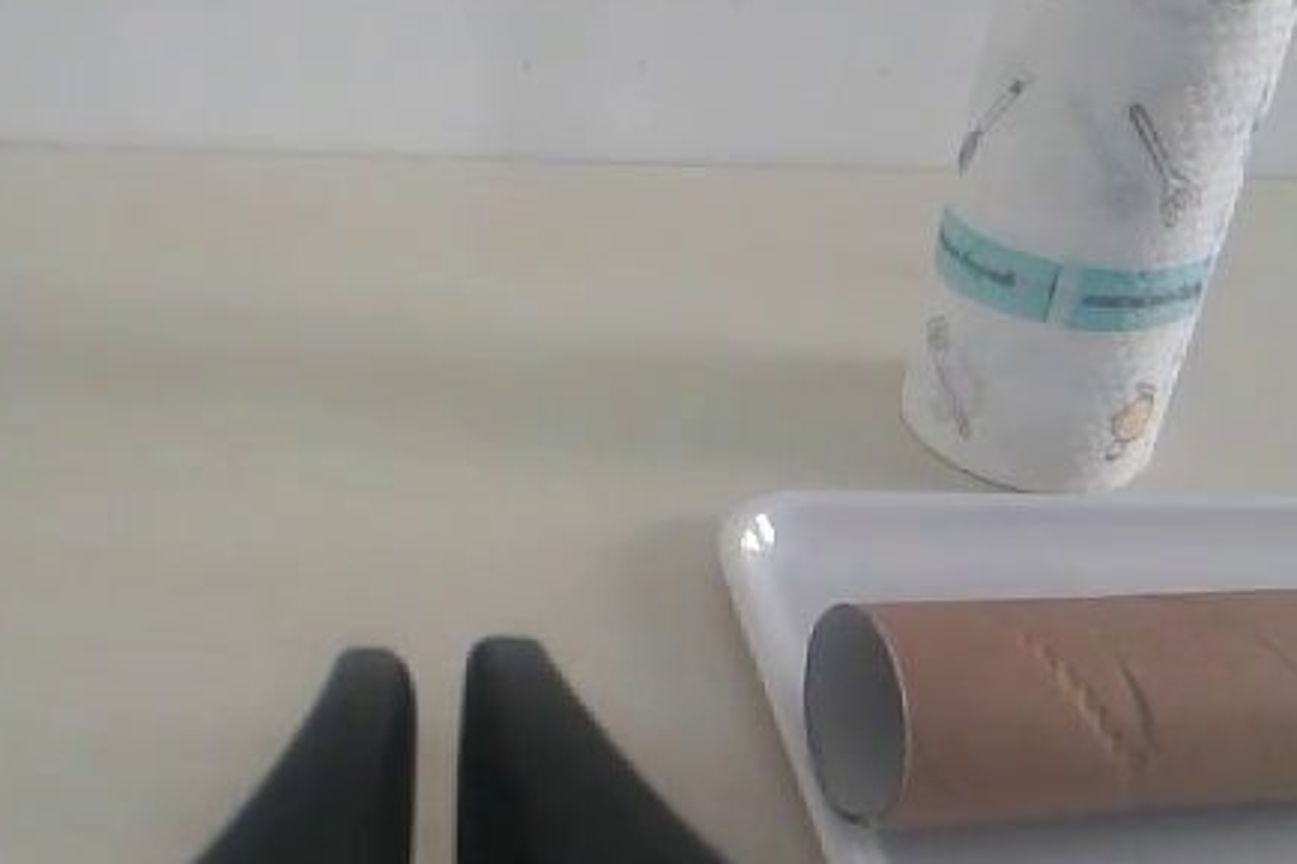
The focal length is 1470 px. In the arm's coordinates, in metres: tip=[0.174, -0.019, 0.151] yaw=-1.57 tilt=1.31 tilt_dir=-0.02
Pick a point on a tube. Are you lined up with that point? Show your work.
Tube: at (1131, 710)
Where the gripper would land if lowered vertically: below the image
Gap right in the image ≈ 0.161 m
Gap up in the image ≈ 0.150 m
Image right, in the arm's axes = (cos(yaw), sin(yaw)) = (cos(-1.57), sin(-1.57)) = (0.001, -1.000)
Image up, in the arm's axes = (-sin(yaw), cos(yaw)) = (1.000, 0.001)
Move = gap right × image right + gap up × image up = 0.161 × (0.001, -1.000) + 0.150 × (1.000, 0.001) = (0.150, -0.161) m
Goal = tip + move = (0.174, -0.019) + (0.150, -0.161) = (0.324, -0.180) m
Length of the move = √(0.150² + (-0.161)²) = 0.220 m
Lined up (within 0.02 m)? 0.220 ≥ 0.02, so no
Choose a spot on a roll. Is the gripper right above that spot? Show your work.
Roll: at (1113, 133)
Where the gripper would land if lowered vertically: below the image
Gap right in the image ≈ 0.193 m
Gap up in the image ≈ 0.306 m
Image right, in the arm's axes = (cos(yaw), sin(yaw)) = (cos(-1.57), sin(-1.57)) = (0.001, -1.000)
Image up, in the arm's axes = (-sin(yaw), cos(yaw)) = (1.000, 0.001)
Move = gap right × image right + gap up × image up = 0.193 × (0.001, -1.000) + 0.306 × (1.000, 0.001) = (0.306, -0.193) m
Goal = tip + move = (0.174, -0.019) + (0.306, -0.193) = (0.480, -0.212) m
Length of the move = √(0.306² + (-0.193)²) = 0.362 m
Lined up (within 0.02 m)? 0.362 ≥ 0.02, so no
